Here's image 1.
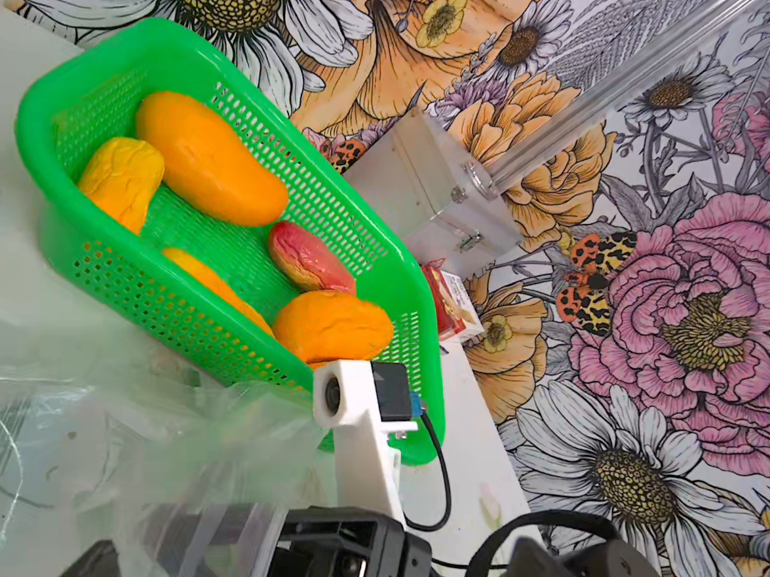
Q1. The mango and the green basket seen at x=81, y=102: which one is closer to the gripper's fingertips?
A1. The green basket

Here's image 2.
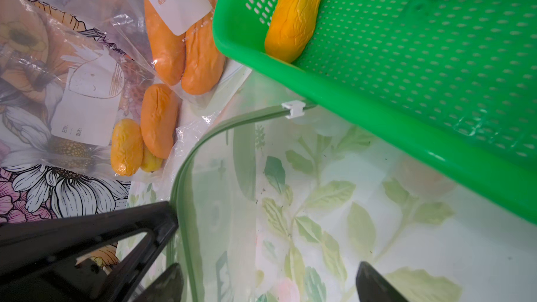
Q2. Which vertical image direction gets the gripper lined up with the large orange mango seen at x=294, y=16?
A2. Up

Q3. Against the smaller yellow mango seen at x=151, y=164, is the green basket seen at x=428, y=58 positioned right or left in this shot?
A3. Right

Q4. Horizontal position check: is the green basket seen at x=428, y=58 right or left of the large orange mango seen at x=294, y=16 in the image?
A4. Right

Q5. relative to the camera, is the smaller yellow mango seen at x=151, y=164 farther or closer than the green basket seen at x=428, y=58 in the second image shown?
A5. Farther

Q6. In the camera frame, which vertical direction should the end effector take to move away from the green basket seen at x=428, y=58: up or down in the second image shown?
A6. Down

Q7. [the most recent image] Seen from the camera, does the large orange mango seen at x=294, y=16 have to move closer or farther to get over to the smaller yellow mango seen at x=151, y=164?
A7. Farther

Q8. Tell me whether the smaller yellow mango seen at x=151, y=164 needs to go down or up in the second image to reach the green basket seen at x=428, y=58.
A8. Up

